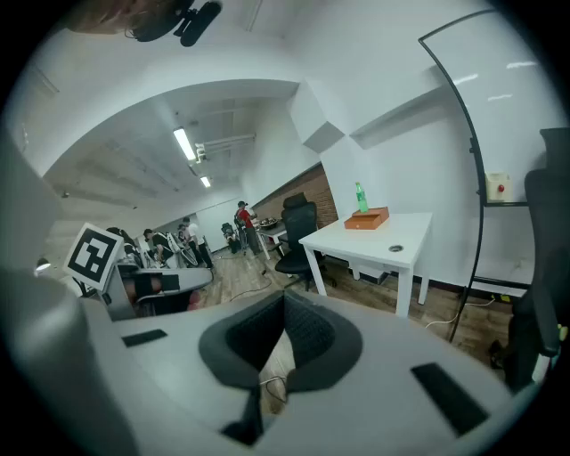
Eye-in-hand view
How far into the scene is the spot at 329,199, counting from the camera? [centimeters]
172 centimeters, roughly.
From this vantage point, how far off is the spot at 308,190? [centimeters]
About 202 centimeters from the camera.
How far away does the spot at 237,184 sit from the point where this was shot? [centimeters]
The camera is 566 centimeters from the spot at 237,184.
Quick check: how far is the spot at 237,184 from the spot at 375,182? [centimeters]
Best guess: 566 centimeters.
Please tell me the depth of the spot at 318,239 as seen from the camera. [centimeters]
It's roughly 96 centimeters from the lens.
